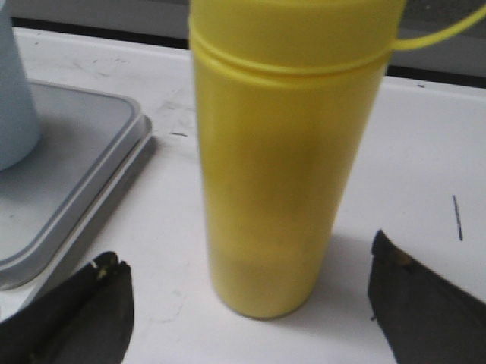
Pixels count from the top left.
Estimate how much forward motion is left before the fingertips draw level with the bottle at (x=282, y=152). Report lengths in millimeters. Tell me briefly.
15 mm.
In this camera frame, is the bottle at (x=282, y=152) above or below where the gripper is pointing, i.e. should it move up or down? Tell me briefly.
Direction: up.
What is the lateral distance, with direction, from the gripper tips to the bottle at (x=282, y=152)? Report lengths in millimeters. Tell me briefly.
About 10 mm to the right, I think.
